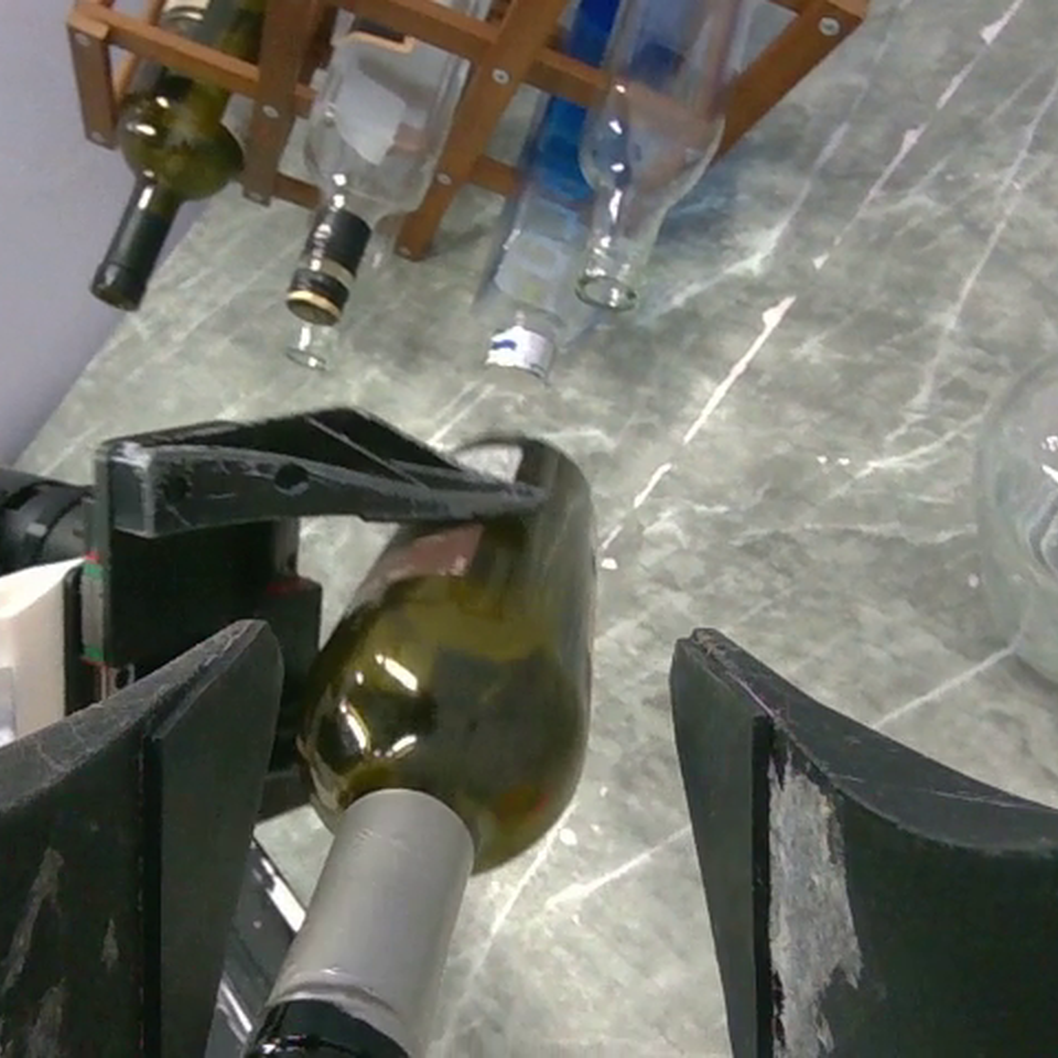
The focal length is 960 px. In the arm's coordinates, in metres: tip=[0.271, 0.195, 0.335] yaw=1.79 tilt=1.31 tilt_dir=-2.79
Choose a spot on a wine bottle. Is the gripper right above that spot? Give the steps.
Wine bottle: at (452, 666)
Spot straight below the gripper: (832, 831)
Error right in the image ≈ -0.040 m
Error up in the image ≈ 0.016 m
Image right, in the arm's axes = (cos(yaw), sin(yaw)) = (cos(1.79), sin(1.79)) = (-0.217, 0.976)
Image up, in the arm's axes = (-sin(yaw), cos(yaw)) = (-0.976, -0.217)
Move = error right × image right + error up × image up = -0.040 × (-0.217, 0.976) + 0.016 × (-0.976, -0.217) = (-0.007, -0.043) m
Target = tip + move = (0.271, 0.195) + (-0.007, -0.043) = (0.264, 0.152) m
Length of the move = √((-0.007)² + (-0.043)²) = 0.044 m
Lined up (within 0.02 m)? 0.044 ≥ 0.02, so no
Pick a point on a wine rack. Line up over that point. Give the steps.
Wine rack: at (512, 54)
Spot straight below the gripper: (832, 831)
Error right in the image ≈ -0.074 m
Error up in the image ≈ 0.332 m
Image right, in the arm's axes = (cos(yaw), sin(yaw)) = (cos(1.79), sin(1.79)) = (-0.217, 0.976)
Image up, in the arm's axes = (-sin(yaw), cos(yaw)) = (-0.976, -0.217)
Move = error right × image right + error up × image up = -0.074 × (-0.217, 0.976) + 0.332 × (-0.976, -0.217) = (-0.308, -0.144) m
Target = tip + move = (0.271, 0.195) + (-0.308, -0.144) = (-0.037, 0.051) m
Length of the move = √((-0.308)² + (-0.144)²) = 0.340 m
Lined up to begin with (within 0.02 m)? 0.340 ≥ 0.02, so no
